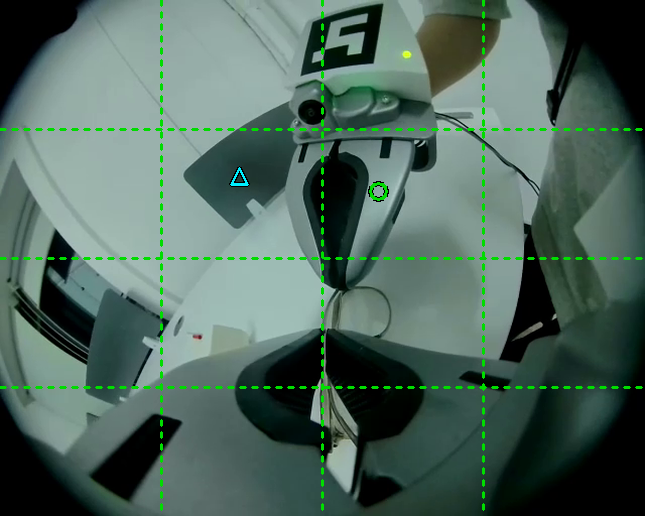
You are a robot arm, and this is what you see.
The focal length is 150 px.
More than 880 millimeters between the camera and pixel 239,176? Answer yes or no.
No.
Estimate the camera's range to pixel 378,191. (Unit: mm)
About 82 millimeters.
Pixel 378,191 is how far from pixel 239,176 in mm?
Roughly 482 millimeters in a straight line.
